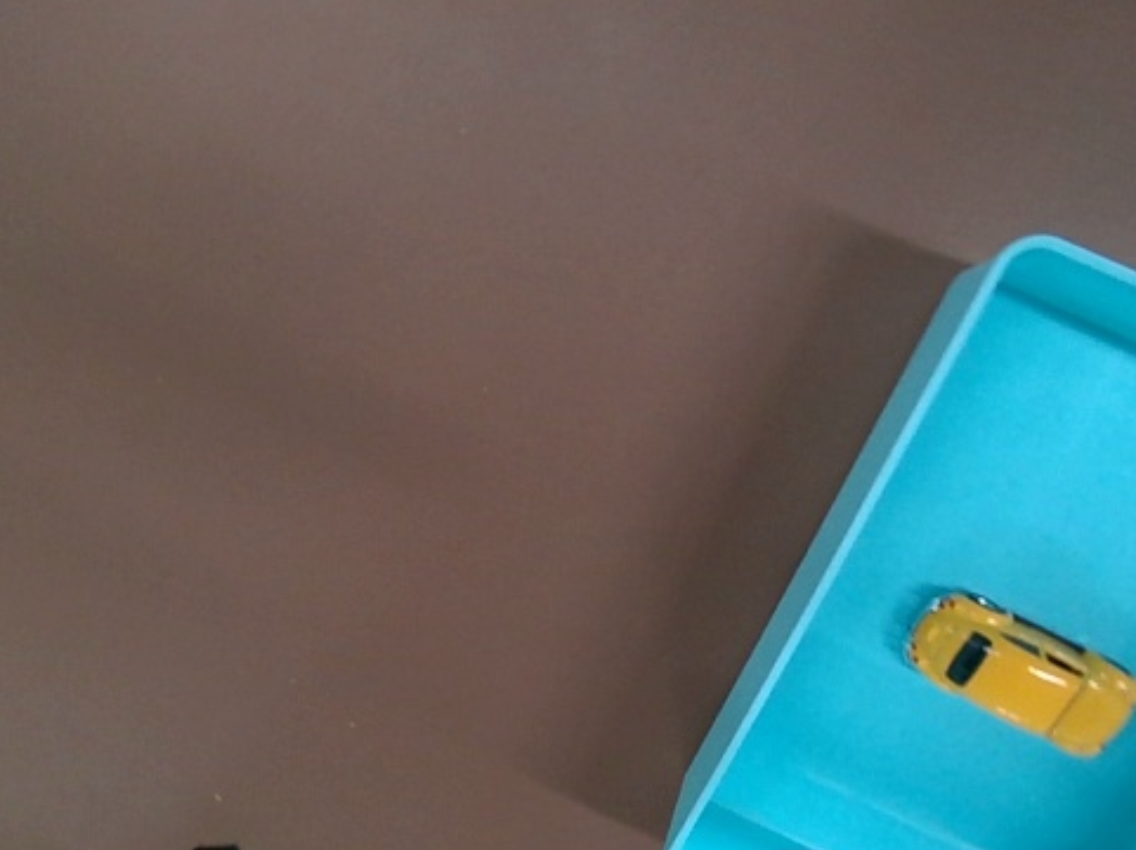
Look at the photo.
### Relative to the photo, should the turquoise bin at (1094, 454) be pushed down or up so it arrives at the tiny yellow toy car?
down

### For grasp planning: is the width of the tiny yellow toy car more than 0.03 m? (Y/N)
Y.

### Which lateral direction should the tiny yellow toy car be displaced in so that it is horizontally centred in the frame, the camera remaining stationary?
left

